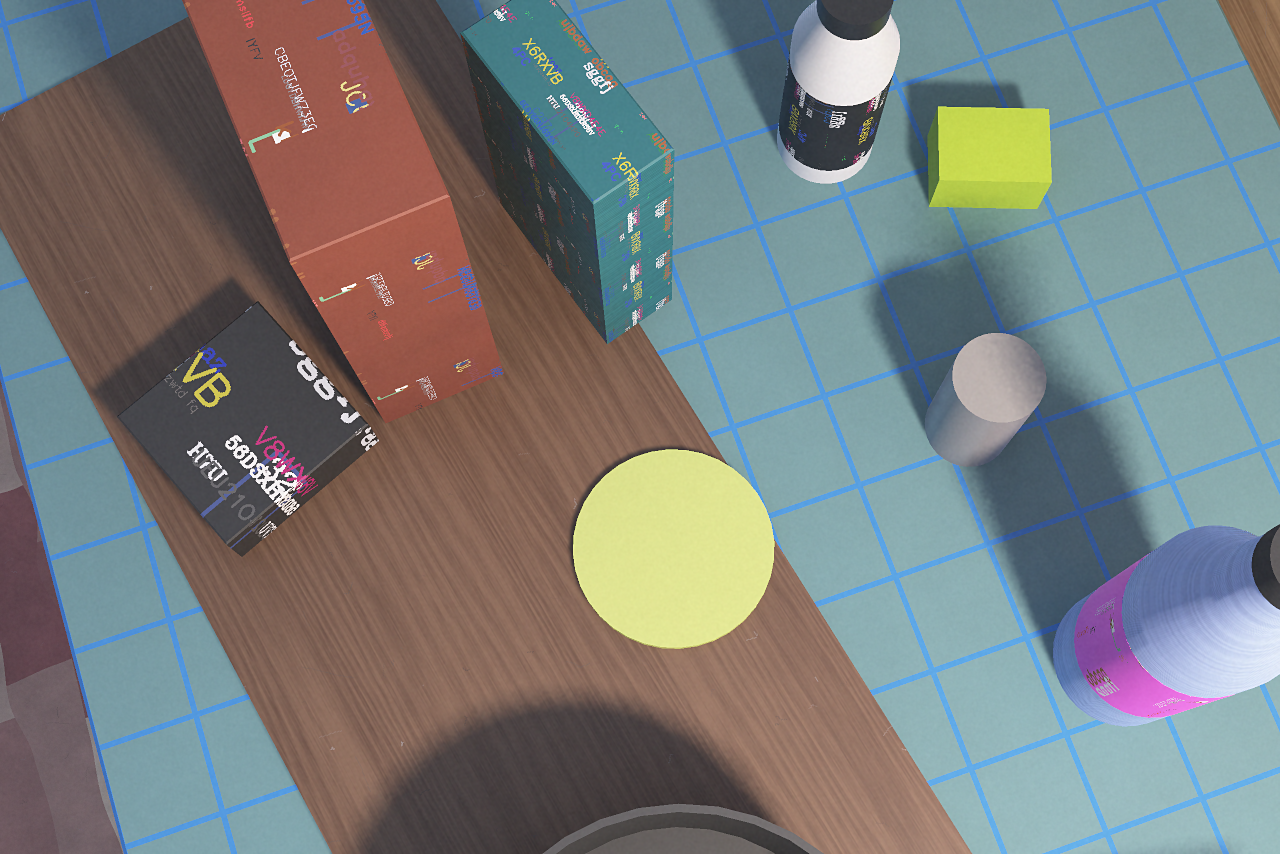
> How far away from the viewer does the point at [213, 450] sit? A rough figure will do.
Roughly 74 cm.
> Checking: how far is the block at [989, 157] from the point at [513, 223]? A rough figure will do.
I get 22 cm.
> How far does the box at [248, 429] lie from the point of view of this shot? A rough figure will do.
Around 74 cm.
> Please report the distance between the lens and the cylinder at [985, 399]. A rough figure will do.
The depth is 69 cm.
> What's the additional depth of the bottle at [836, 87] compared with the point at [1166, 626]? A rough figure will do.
Around 11 cm deeper.
